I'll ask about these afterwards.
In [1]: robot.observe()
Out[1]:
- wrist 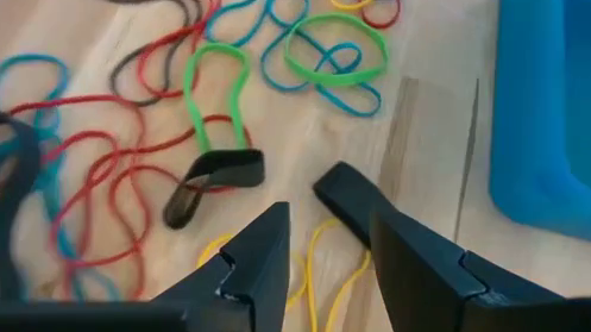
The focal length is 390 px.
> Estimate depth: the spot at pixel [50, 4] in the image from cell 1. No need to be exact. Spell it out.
nine inches
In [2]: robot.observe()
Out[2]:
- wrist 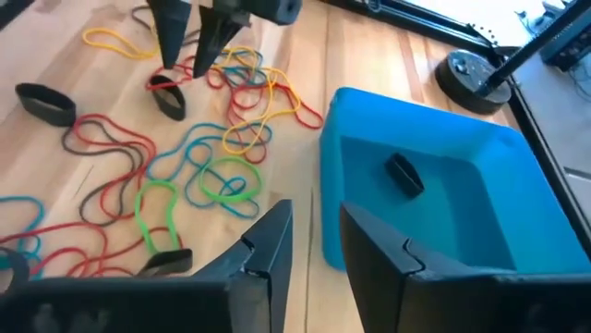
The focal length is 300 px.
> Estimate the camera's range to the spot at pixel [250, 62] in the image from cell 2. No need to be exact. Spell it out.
sixteen inches
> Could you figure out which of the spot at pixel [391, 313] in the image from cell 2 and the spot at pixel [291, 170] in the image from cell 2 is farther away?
the spot at pixel [291, 170] in the image from cell 2
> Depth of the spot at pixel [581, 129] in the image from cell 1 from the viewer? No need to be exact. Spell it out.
eight inches
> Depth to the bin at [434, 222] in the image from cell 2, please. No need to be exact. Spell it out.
thirteen inches
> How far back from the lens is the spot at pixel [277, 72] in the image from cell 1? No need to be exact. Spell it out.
nine inches
